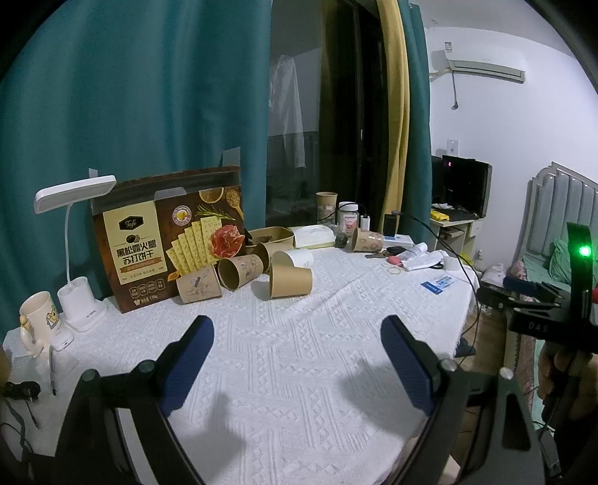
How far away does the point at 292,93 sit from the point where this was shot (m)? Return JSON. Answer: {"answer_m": 1.257}
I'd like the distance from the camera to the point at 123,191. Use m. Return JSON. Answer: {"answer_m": 0.318}
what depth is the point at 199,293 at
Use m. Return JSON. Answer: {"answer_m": 0.415}
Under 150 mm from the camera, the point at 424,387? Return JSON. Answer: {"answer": true}
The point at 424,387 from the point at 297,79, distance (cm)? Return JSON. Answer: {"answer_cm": 167.8}
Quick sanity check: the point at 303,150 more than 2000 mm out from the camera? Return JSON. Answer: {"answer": false}
